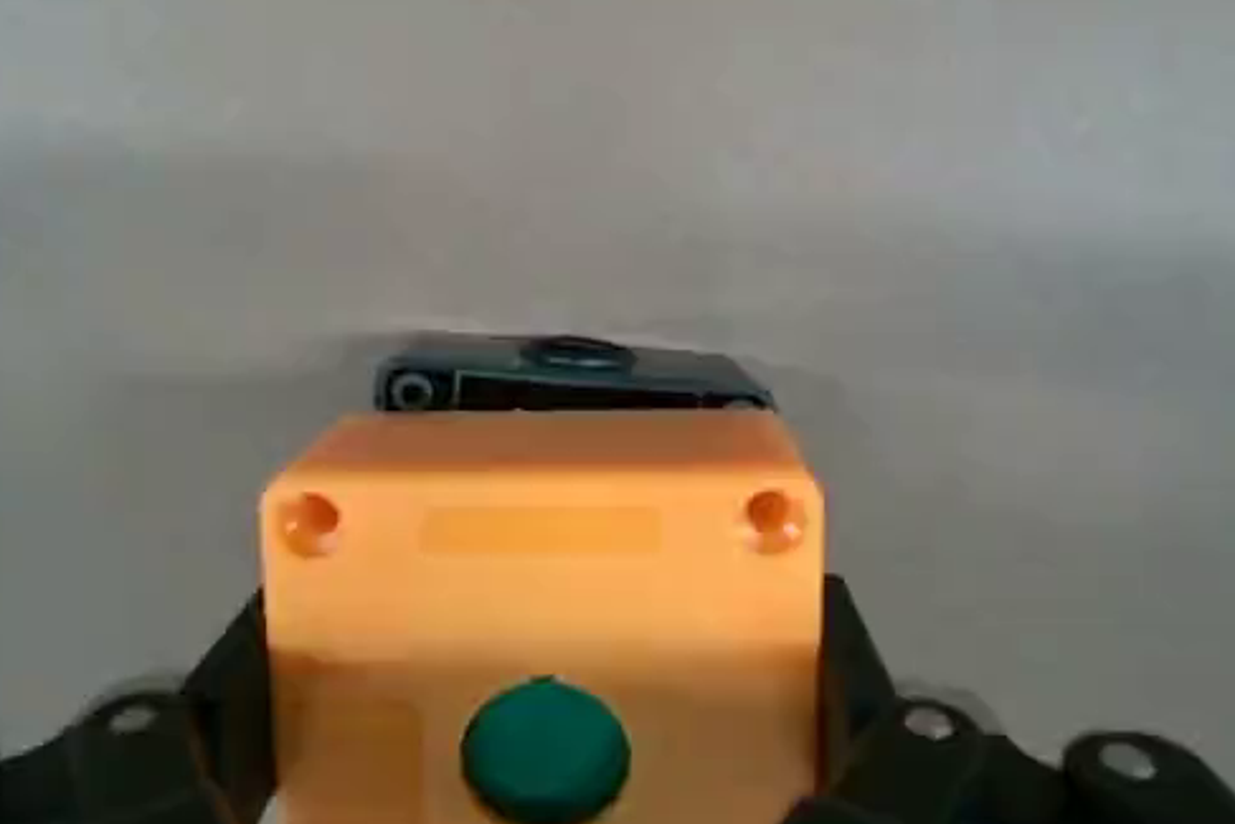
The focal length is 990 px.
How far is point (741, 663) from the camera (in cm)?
12.3
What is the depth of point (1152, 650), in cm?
21.0
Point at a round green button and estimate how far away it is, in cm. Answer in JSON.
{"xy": [546, 749], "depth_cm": 12.3}
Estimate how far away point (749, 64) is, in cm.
19.4
